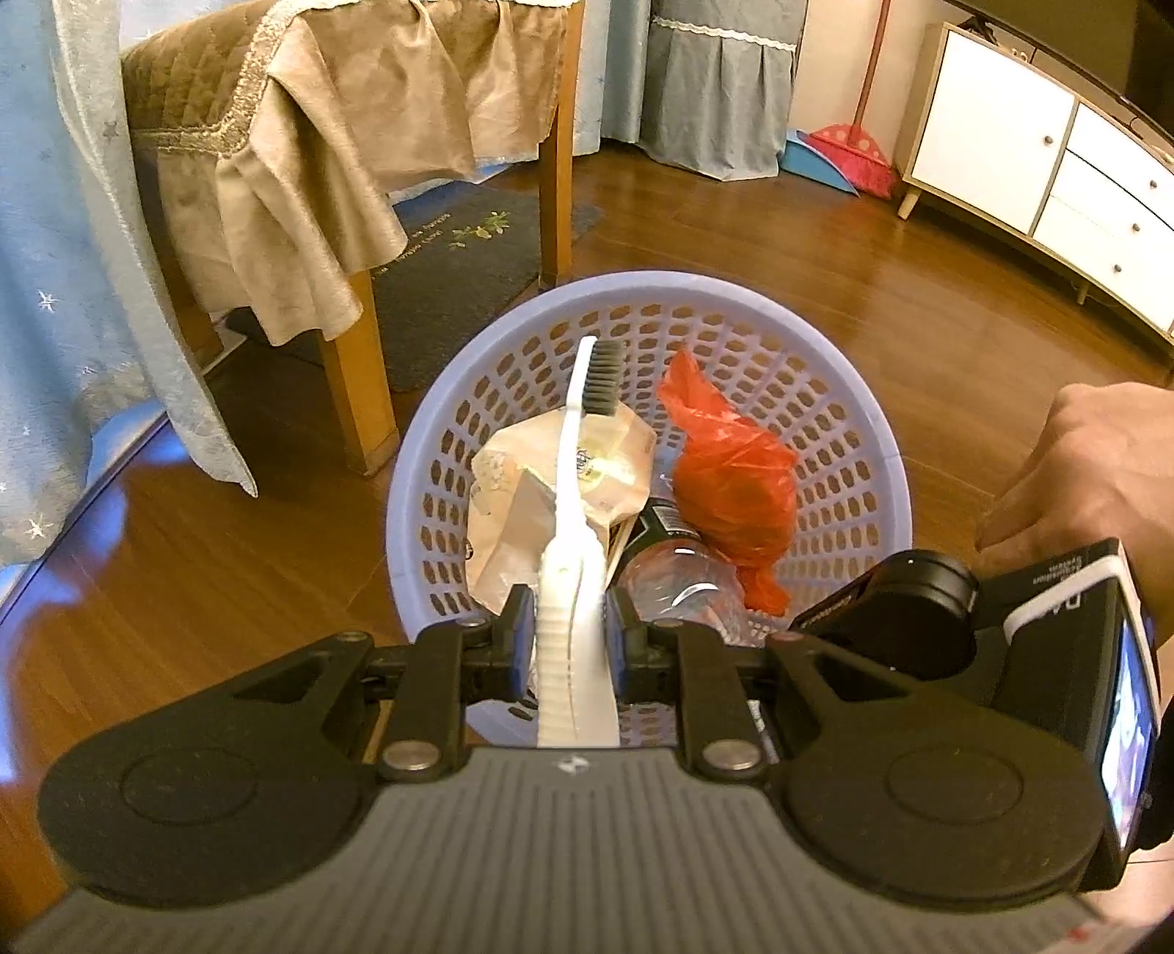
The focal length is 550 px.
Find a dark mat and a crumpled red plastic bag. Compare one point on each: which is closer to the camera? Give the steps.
Dark mat: at (453, 271), depth ~ 74.1 cm
Crumpled red plastic bag: at (734, 485), depth ~ 26.3 cm
Comparison: 26.3 < 74.1
Closer: crumpled red plastic bag
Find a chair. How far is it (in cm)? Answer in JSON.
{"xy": [352, 183], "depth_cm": 24.0}
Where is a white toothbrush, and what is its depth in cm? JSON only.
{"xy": [569, 514], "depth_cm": 17.1}
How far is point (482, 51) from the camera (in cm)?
34.0
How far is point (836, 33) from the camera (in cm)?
102.5
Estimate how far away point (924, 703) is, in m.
0.06
